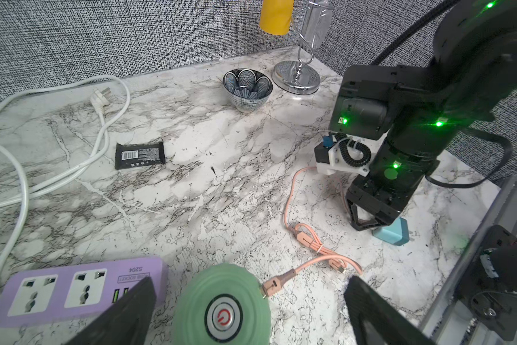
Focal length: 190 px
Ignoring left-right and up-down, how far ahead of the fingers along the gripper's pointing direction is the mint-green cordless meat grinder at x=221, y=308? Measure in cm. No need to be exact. 3cm
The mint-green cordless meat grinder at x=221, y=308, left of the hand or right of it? Left
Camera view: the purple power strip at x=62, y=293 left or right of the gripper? Left
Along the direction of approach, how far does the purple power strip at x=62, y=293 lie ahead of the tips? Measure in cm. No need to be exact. 7cm
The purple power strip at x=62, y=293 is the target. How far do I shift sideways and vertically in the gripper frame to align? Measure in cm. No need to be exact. Left: 19cm and down: 11cm
